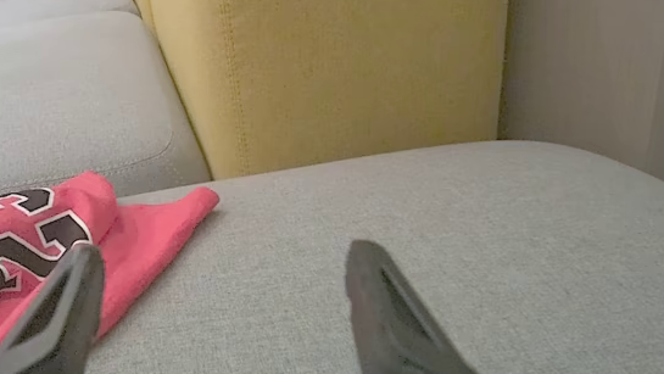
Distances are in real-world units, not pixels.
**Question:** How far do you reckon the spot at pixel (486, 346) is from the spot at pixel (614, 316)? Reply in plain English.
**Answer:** I'd say 6.6 centimetres.

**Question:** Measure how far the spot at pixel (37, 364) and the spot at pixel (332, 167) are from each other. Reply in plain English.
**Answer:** Roughly 42.5 centimetres.

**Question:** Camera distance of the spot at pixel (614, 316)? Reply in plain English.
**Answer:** Maybe 30.2 centimetres.

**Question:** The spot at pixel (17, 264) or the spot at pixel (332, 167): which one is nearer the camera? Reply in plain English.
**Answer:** I'd say the spot at pixel (17, 264).

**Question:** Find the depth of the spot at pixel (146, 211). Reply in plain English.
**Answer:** Somewhere near 37.8 centimetres.

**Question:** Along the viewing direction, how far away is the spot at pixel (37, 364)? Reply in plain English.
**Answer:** 7.3 centimetres from the camera.

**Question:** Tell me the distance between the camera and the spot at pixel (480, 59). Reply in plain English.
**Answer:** Estimated at 64.6 centimetres.

